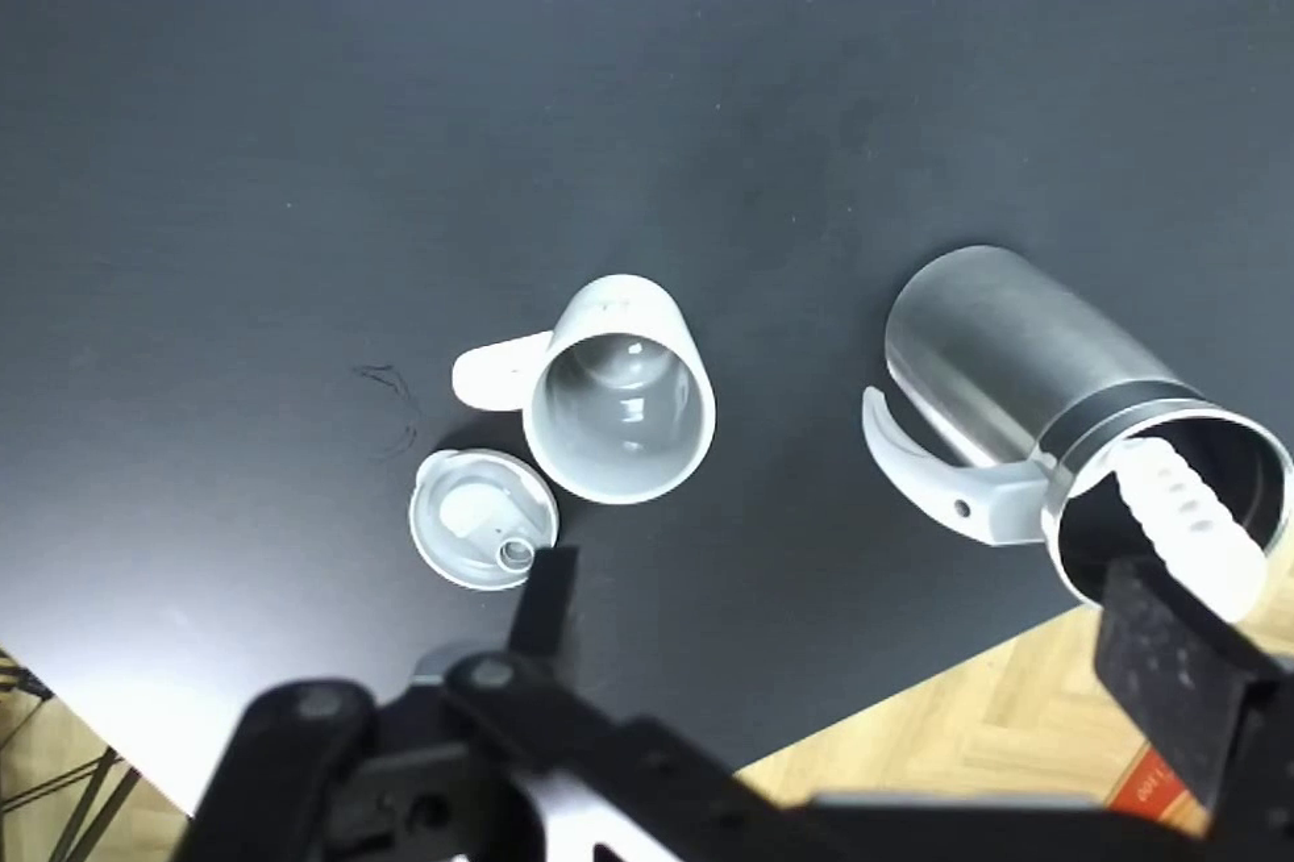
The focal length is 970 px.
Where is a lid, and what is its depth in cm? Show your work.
Position in the image: (485, 511)
Endpoints: (411, 504), (557, 536)
Span in pixels = sqrt((557 - 411)^2 + (536 - 504)^2) = 149 px
Physical span ≈ 8.8 cm
Distance = focal length * physical span / span in pixels = 970 * 8.8 / 149 = 57.3 cm
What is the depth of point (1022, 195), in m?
0.519
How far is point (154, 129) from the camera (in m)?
0.491
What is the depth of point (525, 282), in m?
0.530
